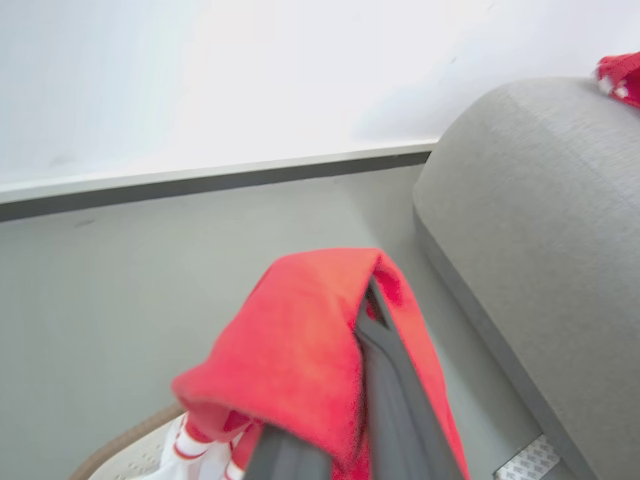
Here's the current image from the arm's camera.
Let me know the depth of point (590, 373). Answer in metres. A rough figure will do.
Along the camera's viewing axis, point (590, 373) is 0.32 metres out.

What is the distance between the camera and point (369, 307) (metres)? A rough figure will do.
Along the camera's viewing axis, point (369, 307) is 0.09 metres out.

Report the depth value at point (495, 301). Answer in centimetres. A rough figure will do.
Relative to the camera, point (495, 301) sits at a depth of 43 centimetres.

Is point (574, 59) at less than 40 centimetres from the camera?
no

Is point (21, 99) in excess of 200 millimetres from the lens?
yes

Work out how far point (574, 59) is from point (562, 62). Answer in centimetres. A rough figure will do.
Point (574, 59) and point (562, 62) sit about 4 centimetres from each other.

